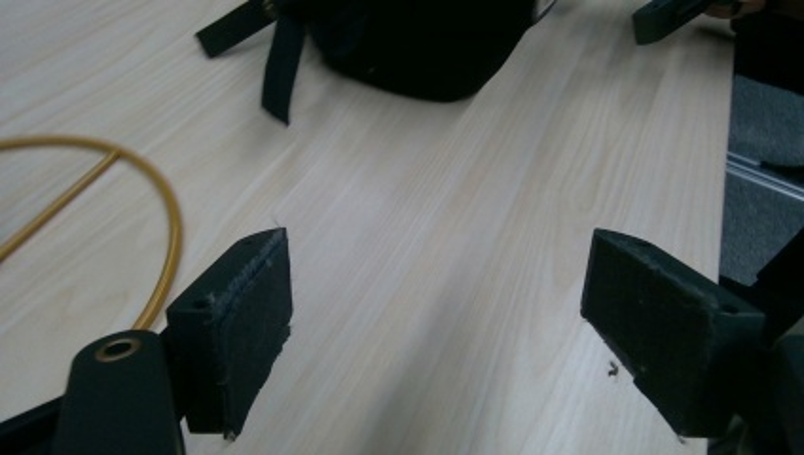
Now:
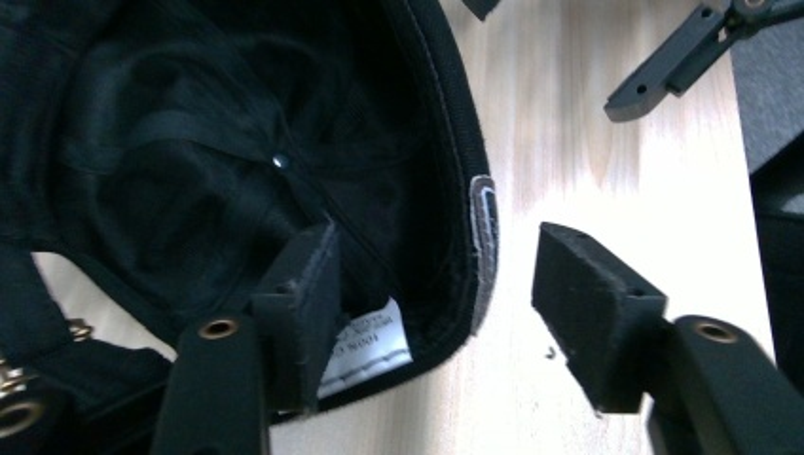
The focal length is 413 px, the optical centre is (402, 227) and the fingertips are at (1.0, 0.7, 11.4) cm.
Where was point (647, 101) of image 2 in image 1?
[659, 24]
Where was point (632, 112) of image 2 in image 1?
[650, 30]
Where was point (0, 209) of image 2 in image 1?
out of view
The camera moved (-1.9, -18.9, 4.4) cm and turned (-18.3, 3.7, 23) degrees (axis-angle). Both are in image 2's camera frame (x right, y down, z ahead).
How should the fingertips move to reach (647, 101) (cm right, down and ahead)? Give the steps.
Same point in image 1: (659, 24)
Lens distortion: small
Corrected for the turn = (659, 24) rotated by (18.3, -3.7, -23) degrees = (540, -277)
Disparity in y = -277 − 101 = -378 px
Pixels from centre = -277 − 227 = -504 px
Depth = (focal length × move down − pixels from centre × move ahead) ÷ disparity = (413 × (-18.9) − (-504) × 4.4) ÷ (-378) = (-7805.7 − (-2217.6)) ÷ (-378) = -5588.1 ÷ (-378) = 14.8 cm
Right of the camera = (x − centre x) × depth ÷ focal length = (647 − 402) × 14.8 ÷ 413 = 8.8 cm
Down from the camera = (y − centre y) × depth ÷ focal length = (101 − 227) × 14.8 ÷ 413 = -4.5 cm
Offset = (right, down, depth) − fingertips = (8.8, -4.5, 14.8) − (1.0, 0.7, 11.4) = (7.8, -5.2, 3.4) cm
Would the fingertips close on that exact spot? no
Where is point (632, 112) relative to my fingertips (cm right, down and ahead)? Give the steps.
Same point in image 1: (650, 30)
Lens distortion: small
Corrected for the turn = (650, 30) rotated by (18.3, -3.7, -23) degrees = (531, -263)
Disparity in y = -263 − 112 = -375 px
Pixels from centre = -263 − 227 = -490 px
Depth = (focal length × move down − pixels from centre × move ahead) ÷ disparity = (413 × (-18.9) − (-490) × 4.4) ÷ (-375) = (-7805.7 − (-2156)) ÷ (-375) = -5649.7 ÷ (-375) = 15.1 cm
Right of the camera = (x − centre x) × depth ÷ focal length = (632 − 402) × 15.1 ÷ 413 = 8.4 cm
Down from the camera = (y − centre y) × depth ÷ focal length = (112 − 227) × 15.1 ÷ 413 = -4.2 cm
Offset = (right, down, depth) − fingertips = (8.4, -4.2, 15.1) − (1.0, 0.7, 11.4) = (7.4, -4.9, 3.7) cm
Would the fingertips close on that exact spot? no
